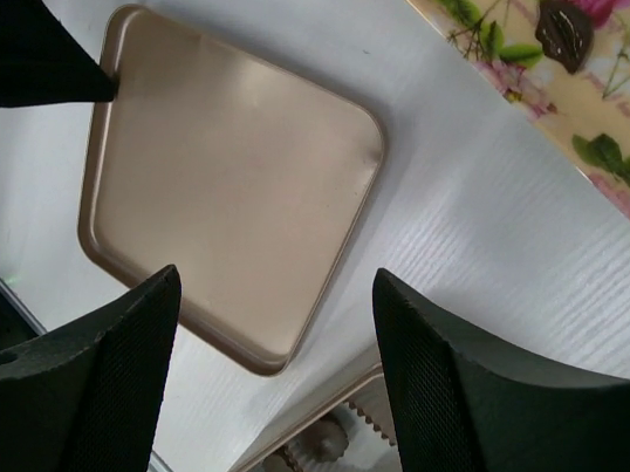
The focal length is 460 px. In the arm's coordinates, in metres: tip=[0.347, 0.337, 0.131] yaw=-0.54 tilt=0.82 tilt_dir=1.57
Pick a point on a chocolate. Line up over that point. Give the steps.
Chocolate: pixel (565, 32)
Where the gripper would land: (379, 219)
Gap right in the picture: about 0.077 m
Gap up in the picture: about 0.086 m
Picture right, in the arm's axes = (cos(yaw), sin(yaw)) = (cos(-0.54), sin(-0.54)) = (0.858, -0.514)
Picture up, in the arm's axes = (-sin(yaw), cos(yaw)) = (0.514, 0.858)
Move = gap right * picture right + gap up * picture up = 0.077 * (0.858, -0.514) + 0.086 * (0.514, 0.858) = (0.110, 0.034) m
Goal = tip + move = (0.347, 0.337) + (0.110, 0.034) = (0.457, 0.371) m
Length of the move = sqrt(0.110^2 + 0.034^2) = 0.115 m
Lined up before the move (within 0.02 m)? 0.115 >= 0.02, so no
